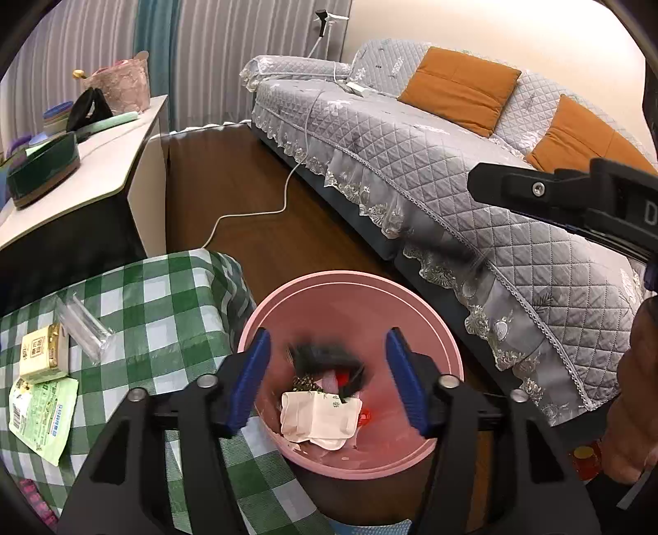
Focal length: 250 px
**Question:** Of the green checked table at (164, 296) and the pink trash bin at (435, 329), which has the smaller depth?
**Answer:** the green checked table

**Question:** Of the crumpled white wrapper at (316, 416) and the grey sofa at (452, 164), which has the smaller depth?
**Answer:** the crumpled white wrapper

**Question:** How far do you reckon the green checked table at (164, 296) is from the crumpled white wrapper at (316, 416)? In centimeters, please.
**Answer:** 29.0 cm

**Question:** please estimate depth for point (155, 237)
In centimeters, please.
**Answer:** 34.6 cm

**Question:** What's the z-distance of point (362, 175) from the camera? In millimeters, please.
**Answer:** 644 mm

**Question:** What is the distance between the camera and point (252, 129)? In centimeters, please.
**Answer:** 140.8 cm

